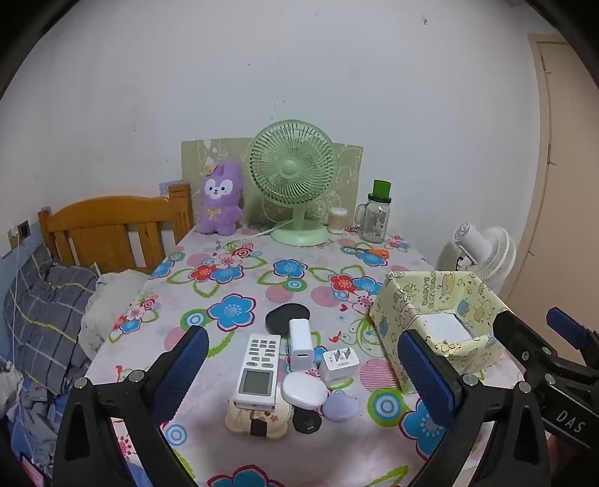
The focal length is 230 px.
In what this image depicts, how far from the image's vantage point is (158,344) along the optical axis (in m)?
0.286

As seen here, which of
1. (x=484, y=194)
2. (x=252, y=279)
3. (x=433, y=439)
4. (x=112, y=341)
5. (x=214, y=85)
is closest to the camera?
(x=433, y=439)

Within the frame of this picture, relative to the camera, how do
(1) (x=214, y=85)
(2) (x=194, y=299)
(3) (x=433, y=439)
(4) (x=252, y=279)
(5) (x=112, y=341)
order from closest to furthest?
(3) (x=433, y=439), (5) (x=112, y=341), (2) (x=194, y=299), (4) (x=252, y=279), (1) (x=214, y=85)

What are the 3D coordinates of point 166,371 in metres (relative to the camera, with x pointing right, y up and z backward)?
(-0.048, -0.039, -0.065)

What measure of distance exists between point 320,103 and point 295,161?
0.993 ft

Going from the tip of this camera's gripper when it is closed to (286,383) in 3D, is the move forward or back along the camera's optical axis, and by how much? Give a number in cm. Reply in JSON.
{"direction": "forward", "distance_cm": 10.8}

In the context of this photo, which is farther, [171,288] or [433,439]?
[171,288]

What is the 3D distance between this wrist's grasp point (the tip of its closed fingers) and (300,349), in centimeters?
15.1

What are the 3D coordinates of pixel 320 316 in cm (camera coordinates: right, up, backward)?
(3.1, -9.2, -38.1)

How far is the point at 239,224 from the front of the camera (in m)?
0.739

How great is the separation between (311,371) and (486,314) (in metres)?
0.306

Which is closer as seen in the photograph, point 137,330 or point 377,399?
point 377,399

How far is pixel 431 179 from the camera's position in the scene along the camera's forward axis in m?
0.730

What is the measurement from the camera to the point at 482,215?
0.812m

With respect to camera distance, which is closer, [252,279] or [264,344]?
[264,344]

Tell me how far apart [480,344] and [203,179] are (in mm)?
796

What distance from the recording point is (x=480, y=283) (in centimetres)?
32.0

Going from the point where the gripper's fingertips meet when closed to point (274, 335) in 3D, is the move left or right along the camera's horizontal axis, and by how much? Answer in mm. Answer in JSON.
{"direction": "left", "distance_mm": 39}

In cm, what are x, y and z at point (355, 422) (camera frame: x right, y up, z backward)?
(6.2, -18.6, -21.5)

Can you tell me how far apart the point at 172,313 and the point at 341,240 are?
0.501 meters

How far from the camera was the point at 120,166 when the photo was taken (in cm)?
59.8

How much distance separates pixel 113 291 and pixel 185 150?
48.7cm

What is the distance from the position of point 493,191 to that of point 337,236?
2.701 feet

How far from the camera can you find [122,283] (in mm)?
493

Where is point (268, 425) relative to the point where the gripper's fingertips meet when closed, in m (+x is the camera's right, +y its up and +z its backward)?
(-0.035, -0.141, -0.071)

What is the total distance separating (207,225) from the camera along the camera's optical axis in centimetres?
64.4

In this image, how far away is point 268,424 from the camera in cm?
20.3
